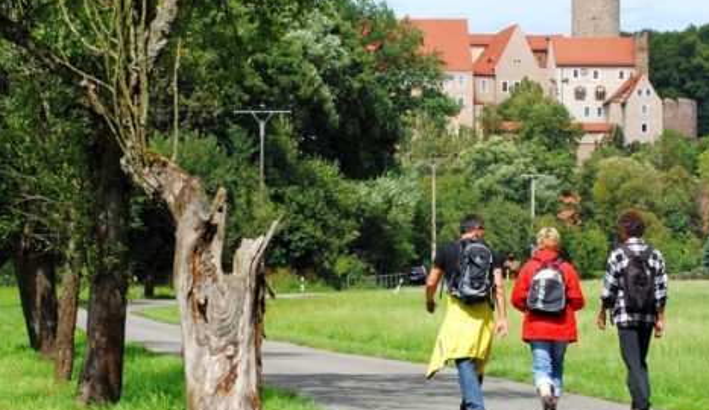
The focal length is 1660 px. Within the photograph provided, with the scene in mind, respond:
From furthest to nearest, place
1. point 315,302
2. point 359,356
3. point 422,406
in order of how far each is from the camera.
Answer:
1. point 315,302
2. point 359,356
3. point 422,406

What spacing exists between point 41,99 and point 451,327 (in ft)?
17.0

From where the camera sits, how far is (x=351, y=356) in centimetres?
2765

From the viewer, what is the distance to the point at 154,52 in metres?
13.0

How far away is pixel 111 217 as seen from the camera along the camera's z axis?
15606mm

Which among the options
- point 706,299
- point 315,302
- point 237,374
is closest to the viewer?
point 237,374

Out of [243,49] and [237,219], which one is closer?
[243,49]

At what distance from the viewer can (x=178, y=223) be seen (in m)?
8.50

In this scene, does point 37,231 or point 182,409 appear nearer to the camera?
point 182,409

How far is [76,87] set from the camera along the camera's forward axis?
14.9 meters

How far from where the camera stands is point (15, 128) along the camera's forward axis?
56.5 feet

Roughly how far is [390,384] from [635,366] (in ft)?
19.2

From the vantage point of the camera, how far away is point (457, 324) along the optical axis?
564 inches

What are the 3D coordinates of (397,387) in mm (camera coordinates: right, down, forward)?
(492, 2120, 19325)

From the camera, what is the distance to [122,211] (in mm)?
15645

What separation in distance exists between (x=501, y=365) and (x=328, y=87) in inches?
2254

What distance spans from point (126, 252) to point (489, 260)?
363 centimetres

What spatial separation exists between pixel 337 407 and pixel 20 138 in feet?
14.7

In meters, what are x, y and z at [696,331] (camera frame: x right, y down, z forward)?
(6.03, 2.24, 29.49)

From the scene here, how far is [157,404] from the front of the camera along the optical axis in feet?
48.5

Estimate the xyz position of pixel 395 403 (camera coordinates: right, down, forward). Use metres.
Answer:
(0.42, 2.02, 16.96)

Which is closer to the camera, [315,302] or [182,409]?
[182,409]

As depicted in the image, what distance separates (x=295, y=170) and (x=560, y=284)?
2455 inches
